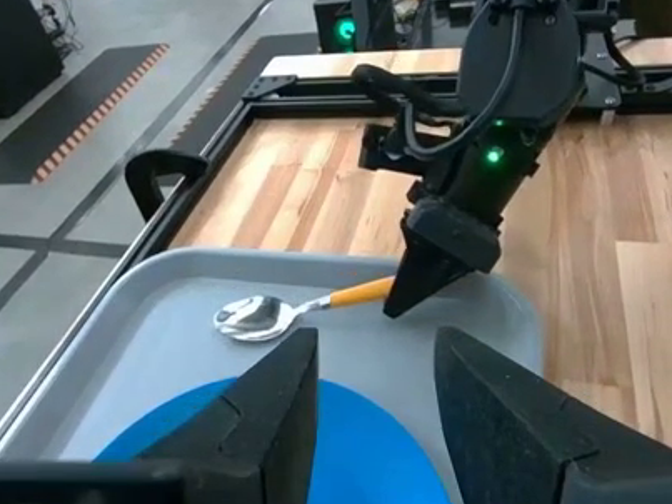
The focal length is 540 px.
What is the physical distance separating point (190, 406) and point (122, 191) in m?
2.127

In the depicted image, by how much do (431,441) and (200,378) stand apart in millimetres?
182

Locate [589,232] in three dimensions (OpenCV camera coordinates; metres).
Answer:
(0.219, -0.017, 0.466)

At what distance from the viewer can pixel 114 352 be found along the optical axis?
0.446m

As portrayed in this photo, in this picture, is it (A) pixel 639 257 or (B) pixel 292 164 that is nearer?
(A) pixel 639 257

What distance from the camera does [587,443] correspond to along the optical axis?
6.2cm

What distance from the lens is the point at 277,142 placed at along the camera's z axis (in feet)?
2.179

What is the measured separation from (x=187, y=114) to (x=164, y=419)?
259.3cm

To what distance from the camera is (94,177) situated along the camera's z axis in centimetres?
244.2

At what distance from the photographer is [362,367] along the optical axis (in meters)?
0.401

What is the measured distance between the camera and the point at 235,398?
0.240 ft

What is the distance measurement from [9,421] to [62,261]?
1803mm

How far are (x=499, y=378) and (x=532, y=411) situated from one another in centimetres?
1.2

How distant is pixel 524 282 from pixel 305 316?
0.590 feet

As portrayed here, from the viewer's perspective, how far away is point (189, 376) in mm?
419

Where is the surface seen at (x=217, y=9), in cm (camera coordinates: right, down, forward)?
(-84.4, -172.9, 385.2)

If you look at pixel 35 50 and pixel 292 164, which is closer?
pixel 292 164

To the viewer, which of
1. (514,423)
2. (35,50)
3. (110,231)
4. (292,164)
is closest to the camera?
(514,423)

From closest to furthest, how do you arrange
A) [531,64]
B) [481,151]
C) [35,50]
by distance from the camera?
[531,64] < [481,151] < [35,50]

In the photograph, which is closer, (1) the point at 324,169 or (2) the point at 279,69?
(1) the point at 324,169

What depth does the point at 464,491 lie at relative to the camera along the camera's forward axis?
0.089 m

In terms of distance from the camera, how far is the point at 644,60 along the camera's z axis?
2.108ft

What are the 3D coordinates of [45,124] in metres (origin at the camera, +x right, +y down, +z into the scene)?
(-1.596, -0.702, 2.954)
